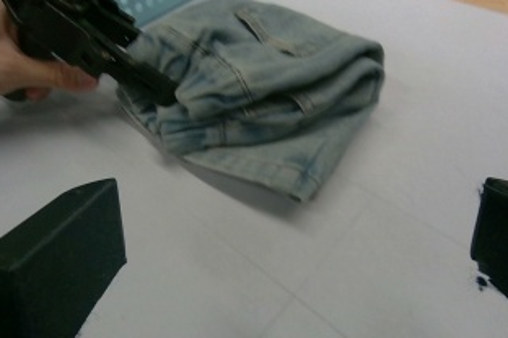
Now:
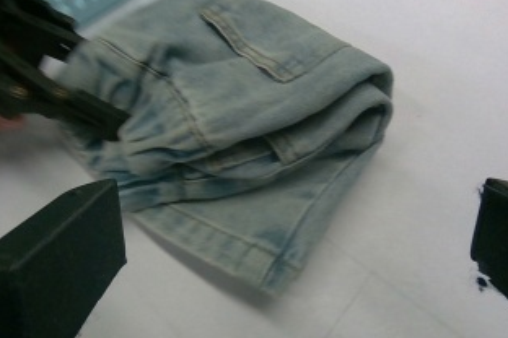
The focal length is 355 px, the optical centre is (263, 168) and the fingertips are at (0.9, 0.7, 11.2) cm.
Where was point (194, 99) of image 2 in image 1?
[236, 63]
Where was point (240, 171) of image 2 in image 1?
[270, 118]
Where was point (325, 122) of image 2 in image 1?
[334, 83]
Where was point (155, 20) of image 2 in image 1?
[202, 14]
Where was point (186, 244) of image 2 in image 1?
[230, 170]
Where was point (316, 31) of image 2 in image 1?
[323, 26]
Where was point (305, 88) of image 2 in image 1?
[319, 58]
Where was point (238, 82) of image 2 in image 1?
[268, 55]
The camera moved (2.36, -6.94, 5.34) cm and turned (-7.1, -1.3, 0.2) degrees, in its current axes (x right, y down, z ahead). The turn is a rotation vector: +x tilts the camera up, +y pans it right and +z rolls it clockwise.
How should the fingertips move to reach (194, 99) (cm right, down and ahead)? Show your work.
In image 1: (236, 63)
Lens distortion: small
Corrected for the turn = (236, 63) rotated by (7.1, 1.3, -0.2) degrees = (243, 13)
Parallax in y = 13 - 99 = -86 px
Pixels from centre = 13 - 168 = -155 px
Depth = (focal length · move down - pixels from centre · move ahead) / parallax = (355 · (-6.94) - (-155) · 5.34) / (-86) = (-2463.7 - (-827.7)) / (-86) = -1636 / (-86) = 19.0 cm
Right of the camera = (x - centre x) · depth / focal length = (194 - 263) · 19.0 / 355 = -3.7 cm
Down from the camera = (y - centre y) · depth / focal length = (99 - 168) · 19.0 / 355 = -3.7 cm
Offset = (right, down, depth) - fingertips = (-3.7, -3.7, 19.0) - (0.9, 0.7, 11.2) = (-4.6, -4.4, 7.8) cm
Between the fingers? no
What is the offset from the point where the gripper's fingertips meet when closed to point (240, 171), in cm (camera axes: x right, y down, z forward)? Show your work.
In image 1: (270, 118)
Lens distortion: small
Corrected for the turn = (270, 118) rotated by (7.1, 1.3, -0.2) degrees = (278, 72)
Parallax in y = 72 - 171 = -99 px
Pixels from centre = 72 - 168 = -96 px
Depth = (focal length · move down - pixels from centre · move ahead) / parallax = (355 · (-6.94) - (-96) · 5.34) / (-99) = (-2463.7 - (-512.64)) / (-99) = -1951.06 / (-99) = 19.7 cm
Right of the camera = (x - centre x) · depth / focal length = (240 - 263) · 19.7 / 355 = -1.3 cm
Down from the camera = (y - centre y) · depth / focal length = (171 - 168) · 19.7 / 355 = 0.2 cm
Offset = (right, down, depth) - fingertips = (-1.3, 0.2, 19.7) - (0.9, 0.7, 11.2) = (-2.2, -0.5, 8.5) cm
Between the fingers? no
